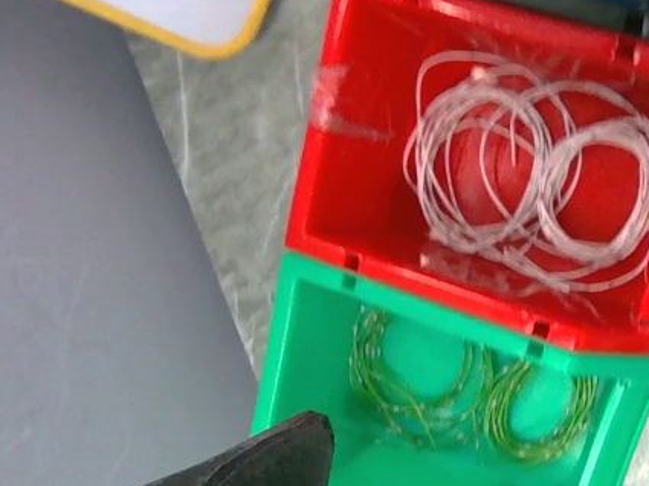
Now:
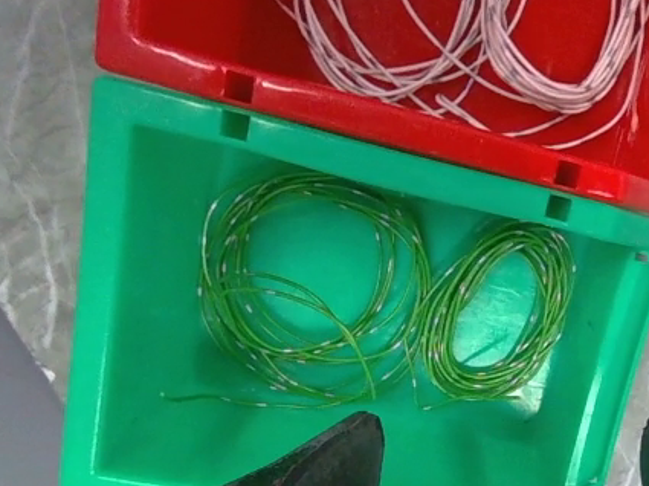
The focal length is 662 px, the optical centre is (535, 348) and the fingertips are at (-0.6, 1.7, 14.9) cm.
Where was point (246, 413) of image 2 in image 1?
[364, 445]
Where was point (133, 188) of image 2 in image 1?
[298, 312]
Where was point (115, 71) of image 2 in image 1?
[294, 248]
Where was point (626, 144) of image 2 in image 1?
[641, 291]
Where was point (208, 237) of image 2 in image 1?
[358, 327]
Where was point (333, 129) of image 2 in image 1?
[403, 290]
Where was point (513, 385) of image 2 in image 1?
[548, 458]
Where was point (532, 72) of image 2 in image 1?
[569, 239]
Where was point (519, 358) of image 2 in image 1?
[555, 438]
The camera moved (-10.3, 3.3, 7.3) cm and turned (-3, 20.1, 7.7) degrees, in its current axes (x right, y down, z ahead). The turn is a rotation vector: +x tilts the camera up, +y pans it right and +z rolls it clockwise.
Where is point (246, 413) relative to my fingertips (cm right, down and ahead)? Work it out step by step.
In image 1: (364, 445)
Lens distortion: small
Corrected for the turn = (364, 445) rotated by (3, -20.1, -7.7) degrees = (98, 466)
Shift in x = 98 - 246 = -148 px
Pixels from centre = 98 - 535 = -437 px
Depth = (focal length * move right - pixels from centre * move ahead) / shift = (662 * (-10.3) - (-437) * 7.3) / (-148) = (-6818.6 - (-3190.1)) / (-148) = -3628.5 / (-148) = 24.5 cm
Right of the camera = (x - centre x) * depth / focal length = (246 - 535) * 24.5 / 662 = -10.7 cm
Down from the camera = (y - centre y) * depth / focal length = (413 - 348) * 24.5 / 662 = 2.4 cm
From the fingertips = (right, down, depth) - fingertips = (-10.7, 2.4, 24.5) - (-0.6, 1.7, 14.9) = (-10.1, 0.7, 9.6) cm
Between the fingers? no
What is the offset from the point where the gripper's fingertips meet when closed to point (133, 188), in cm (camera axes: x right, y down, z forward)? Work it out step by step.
In image 1: (298, 312)
Lens distortion: small
Corrected for the turn = (298, 312) rotated by (3, -20.1, -7.7) degrees = (-24, 322)
Shift in x = -24 - 133 = -157 px
Pixels from centre = -24 - 535 = -559 px
Depth = (focal length * move right - pixels from centre * move ahead) / shift = (662 * (-10.3) - (-559) * 7.3) / (-157) = (-6818.6 - (-4080.7)) / (-157) = -2737.9 / (-157) = 17.4 cm
Right of the camera ~ -10.7 cm
Down from the camera ~ -4.3 cm
From the fingertips = (right, down, depth) - fingertips = (-10.7, -4.3, 17.4) - (-0.6, 1.7, 14.9) = (-10.1, -6.0, 2.5) cm
Between the fingers? no
